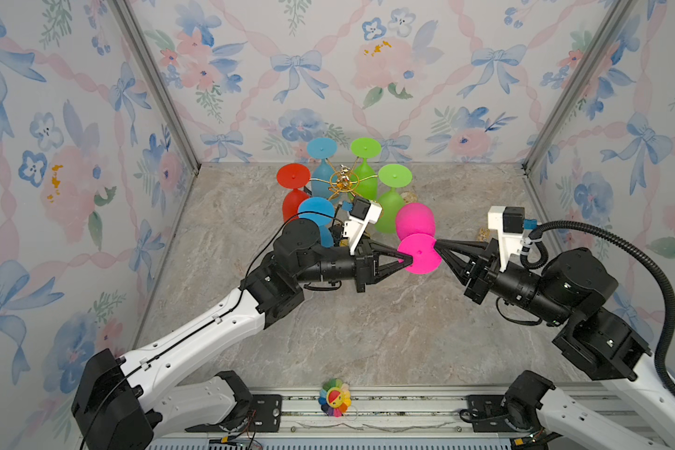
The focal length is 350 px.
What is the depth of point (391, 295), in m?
0.935
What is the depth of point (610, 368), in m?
0.444
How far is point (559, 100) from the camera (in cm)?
105.9
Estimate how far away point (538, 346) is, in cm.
85.3
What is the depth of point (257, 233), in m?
1.060
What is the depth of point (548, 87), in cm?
103.6
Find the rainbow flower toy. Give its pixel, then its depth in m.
(334, 398), 0.766 m
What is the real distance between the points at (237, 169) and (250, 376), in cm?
67.9
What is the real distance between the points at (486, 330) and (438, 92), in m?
0.680
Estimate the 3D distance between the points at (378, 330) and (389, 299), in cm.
8.9
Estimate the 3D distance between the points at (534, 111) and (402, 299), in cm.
72.0
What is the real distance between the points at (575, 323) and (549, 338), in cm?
49.5
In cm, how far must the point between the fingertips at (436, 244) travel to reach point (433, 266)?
4.2
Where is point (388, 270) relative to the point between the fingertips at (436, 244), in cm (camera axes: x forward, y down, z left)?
1.5, 4.7, 7.8
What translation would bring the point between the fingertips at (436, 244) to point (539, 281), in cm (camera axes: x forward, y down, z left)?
-9.2, 4.2, -12.2
